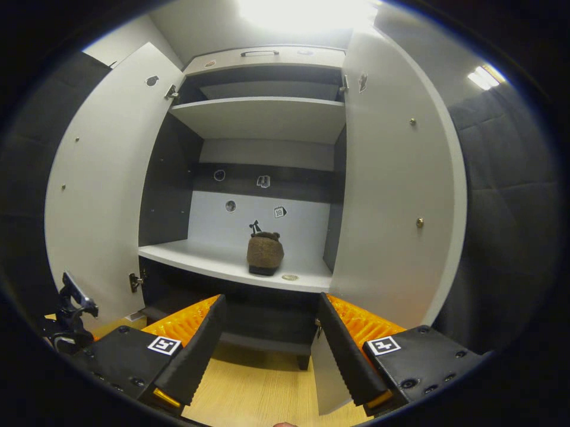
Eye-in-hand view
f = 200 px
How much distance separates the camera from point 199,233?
It's 0.644 metres away.
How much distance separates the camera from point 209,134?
It's 0.599 metres away.
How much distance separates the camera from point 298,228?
It's 0.664 metres away.
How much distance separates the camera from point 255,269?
It's 0.365 metres away.
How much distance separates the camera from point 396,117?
It's 0.150 metres away.
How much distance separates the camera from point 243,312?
It's 0.453 metres away.
